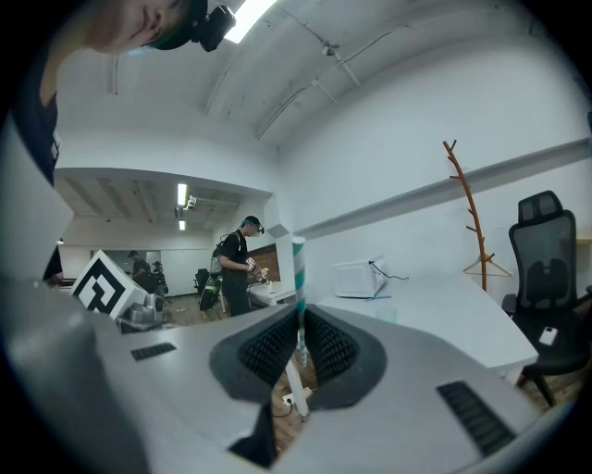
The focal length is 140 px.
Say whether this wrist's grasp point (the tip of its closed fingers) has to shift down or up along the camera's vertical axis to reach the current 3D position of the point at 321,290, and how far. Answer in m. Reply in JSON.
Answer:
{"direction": "down", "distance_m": 0.679}

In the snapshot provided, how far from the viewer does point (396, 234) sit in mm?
1183

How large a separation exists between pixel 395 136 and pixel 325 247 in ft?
4.830

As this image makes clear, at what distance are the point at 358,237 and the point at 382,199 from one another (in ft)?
1.584

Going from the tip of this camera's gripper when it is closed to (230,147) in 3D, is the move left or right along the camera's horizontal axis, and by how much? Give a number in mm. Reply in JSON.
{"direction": "left", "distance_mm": 983}

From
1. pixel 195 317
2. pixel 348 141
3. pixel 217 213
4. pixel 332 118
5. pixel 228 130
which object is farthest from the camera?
pixel 217 213

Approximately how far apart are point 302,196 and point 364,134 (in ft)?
3.519

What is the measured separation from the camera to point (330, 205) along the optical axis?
156.3 centimetres

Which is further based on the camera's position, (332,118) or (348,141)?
(332,118)

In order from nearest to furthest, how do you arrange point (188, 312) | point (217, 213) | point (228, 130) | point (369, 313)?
point (369, 313) → point (228, 130) → point (188, 312) → point (217, 213)

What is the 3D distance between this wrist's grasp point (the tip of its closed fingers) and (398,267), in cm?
143.3

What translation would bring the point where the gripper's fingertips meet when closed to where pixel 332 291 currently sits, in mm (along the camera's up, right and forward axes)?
(-646, 420, 1567)

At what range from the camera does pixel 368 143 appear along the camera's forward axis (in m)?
1.220

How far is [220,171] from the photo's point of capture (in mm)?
1557

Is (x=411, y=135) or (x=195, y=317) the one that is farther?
(x=195, y=317)

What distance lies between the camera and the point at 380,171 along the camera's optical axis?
1159 mm

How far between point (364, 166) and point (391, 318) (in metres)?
1.371

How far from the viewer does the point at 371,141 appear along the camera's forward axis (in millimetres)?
1197

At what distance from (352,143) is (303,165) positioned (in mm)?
746

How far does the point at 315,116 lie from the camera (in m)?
1.713

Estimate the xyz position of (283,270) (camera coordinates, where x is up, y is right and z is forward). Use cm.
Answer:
(-53.7, -25.0, 210.2)

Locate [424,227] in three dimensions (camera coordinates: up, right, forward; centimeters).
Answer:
(7.7, 110.4, 100.0)

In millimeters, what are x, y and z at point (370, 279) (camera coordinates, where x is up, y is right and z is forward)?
(-275, 448, 812)

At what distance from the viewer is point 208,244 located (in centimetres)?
561.3

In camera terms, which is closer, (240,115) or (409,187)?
(409,187)

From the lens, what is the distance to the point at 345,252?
1.575m

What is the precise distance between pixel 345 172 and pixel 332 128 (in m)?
0.702
